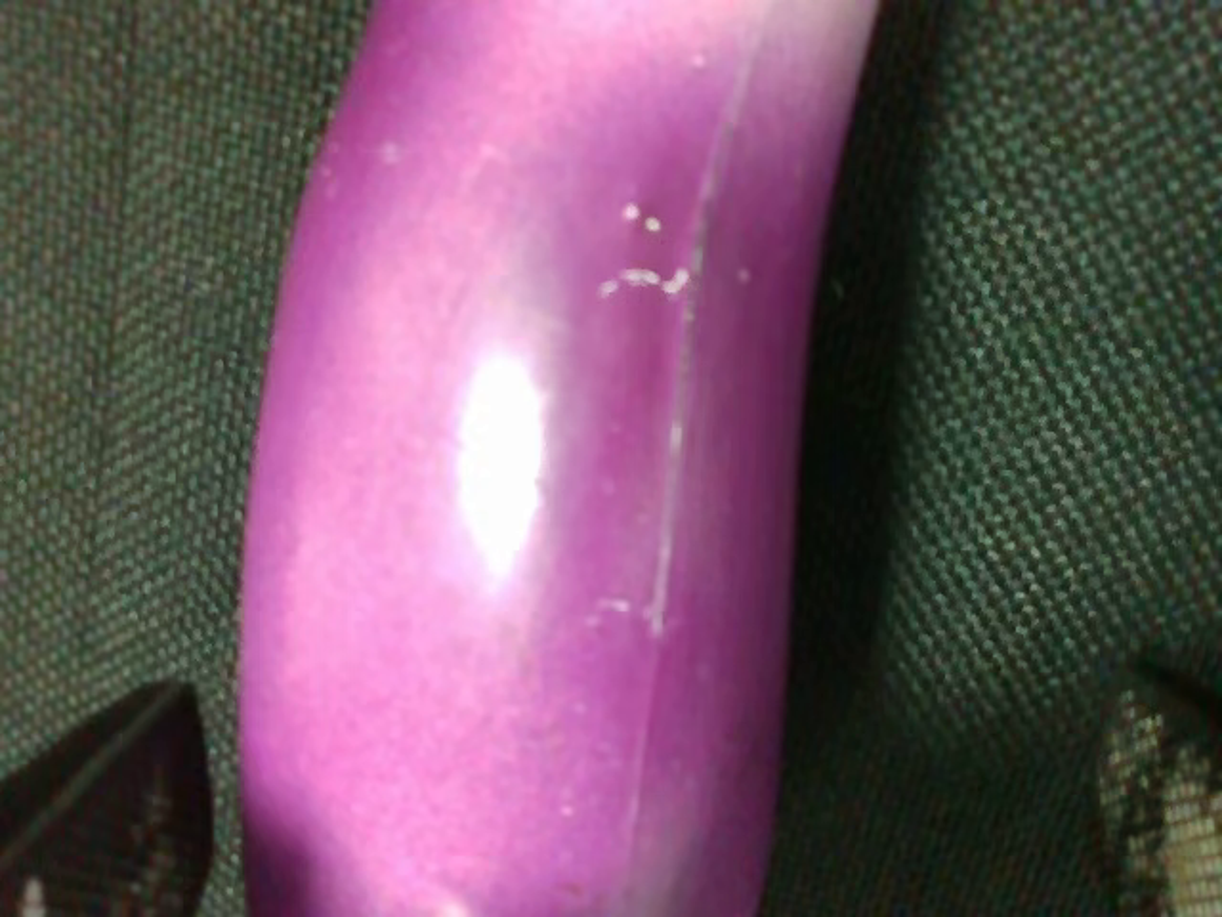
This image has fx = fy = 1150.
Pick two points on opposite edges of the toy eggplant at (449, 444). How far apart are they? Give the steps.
Real size: about 4.3 cm
Opposite edges: (260, 421), (794, 487)
Size in pixels = sqrt((794 - 260)^2 + (487 - 421)^2) = 538 px
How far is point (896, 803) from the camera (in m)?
0.133
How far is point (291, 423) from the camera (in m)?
0.087
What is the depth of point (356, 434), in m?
0.083
